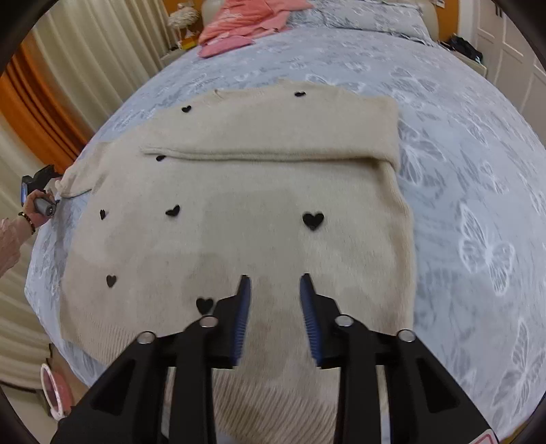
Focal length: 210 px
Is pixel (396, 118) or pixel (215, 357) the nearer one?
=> Pixel (215, 357)
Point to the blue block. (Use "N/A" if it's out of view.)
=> N/A
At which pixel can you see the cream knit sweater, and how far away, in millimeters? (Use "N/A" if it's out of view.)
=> (259, 191), 218 mm
